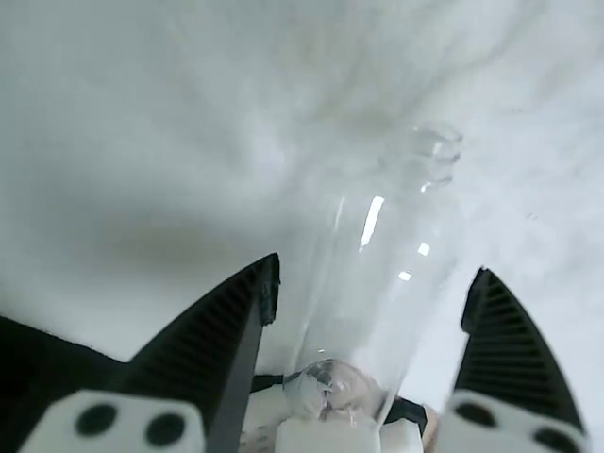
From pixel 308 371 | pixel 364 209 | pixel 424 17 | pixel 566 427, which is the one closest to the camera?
pixel 566 427

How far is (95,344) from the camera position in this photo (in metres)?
0.195

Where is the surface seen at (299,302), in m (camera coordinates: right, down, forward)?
(-0.005, 0.032, 0.177)

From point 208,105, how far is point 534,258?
0.130 meters

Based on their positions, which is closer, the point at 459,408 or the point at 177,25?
the point at 459,408

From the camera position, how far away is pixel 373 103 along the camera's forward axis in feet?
0.446

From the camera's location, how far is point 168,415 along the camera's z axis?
0.075 m

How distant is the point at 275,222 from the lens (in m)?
0.159

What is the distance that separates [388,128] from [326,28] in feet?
0.119

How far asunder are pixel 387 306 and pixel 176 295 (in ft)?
0.288

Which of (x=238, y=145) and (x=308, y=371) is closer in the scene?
(x=238, y=145)

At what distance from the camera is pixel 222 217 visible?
0.520ft

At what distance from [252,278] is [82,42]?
3.54 inches

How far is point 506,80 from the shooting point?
130 millimetres

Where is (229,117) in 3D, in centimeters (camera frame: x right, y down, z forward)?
(-2.7, -3.6, 14.0)

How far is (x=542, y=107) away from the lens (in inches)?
5.24

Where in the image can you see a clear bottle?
[396,226]

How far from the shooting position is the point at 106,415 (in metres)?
0.073
